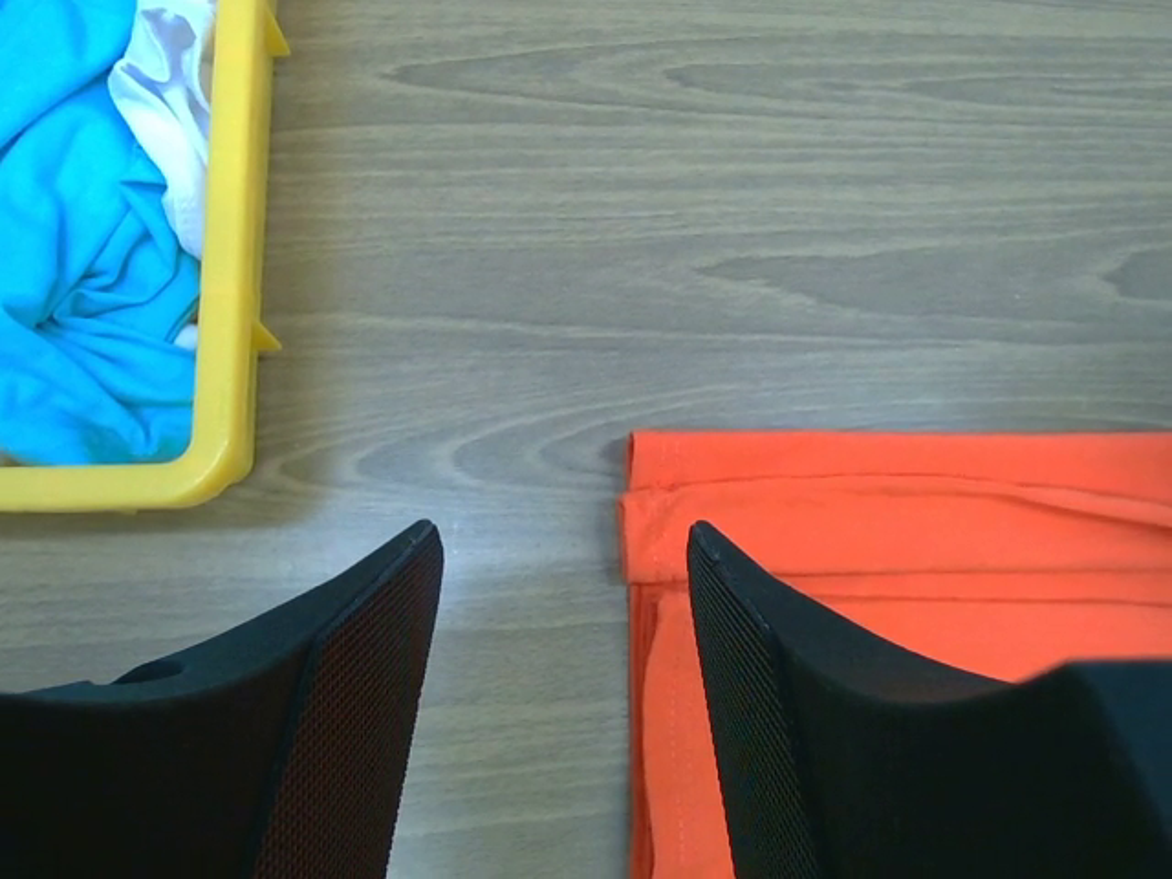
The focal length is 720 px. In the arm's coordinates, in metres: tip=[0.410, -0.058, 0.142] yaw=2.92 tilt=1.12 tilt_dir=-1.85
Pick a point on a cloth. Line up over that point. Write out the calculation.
Cloth: pixel (1011, 557)
Where the gripper would land: (535, 576)
Offset right in the picture: about 0.190 m
Offset up in the picture: about 0.007 m
Picture right, in the arm's axes = (cos(yaw), sin(yaw)) = (cos(2.92), sin(2.92)) = (-0.976, 0.220)
Picture up, in the arm's axes = (-sin(yaw), cos(yaw)) = (-0.220, -0.976)
Move = offset right * picture right + offset up * picture up = 0.190 * (-0.976, 0.220) + 0.007 * (-0.220, -0.976) = (-0.187, 0.035) m
Goal = tip + move = (0.410, -0.058) + (-0.187, 0.035) = (0.223, -0.023) m
Distance to move = sqrt((-0.187)^2 + 0.035^2) = 0.190 m
Lined up already (within 0.02 m)? 0.190 >= 0.02, so no
